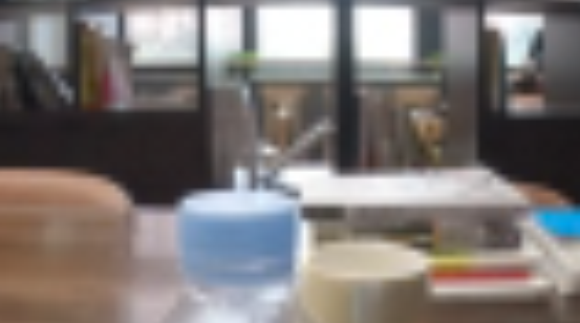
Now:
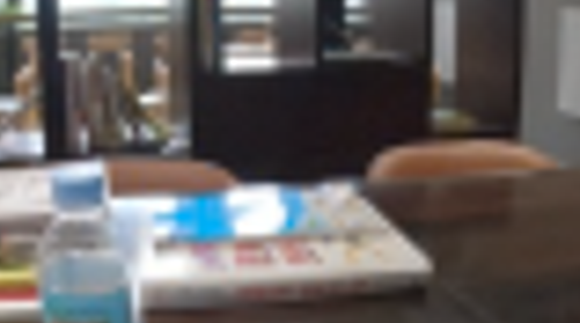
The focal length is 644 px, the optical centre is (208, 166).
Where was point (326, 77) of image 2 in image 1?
out of view
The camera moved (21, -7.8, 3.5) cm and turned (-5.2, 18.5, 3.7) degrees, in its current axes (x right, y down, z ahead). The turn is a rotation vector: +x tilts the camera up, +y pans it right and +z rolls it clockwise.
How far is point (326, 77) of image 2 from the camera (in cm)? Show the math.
Match in image 1: out of view, so can't triangulate
Depth ≈ 178.8 cm
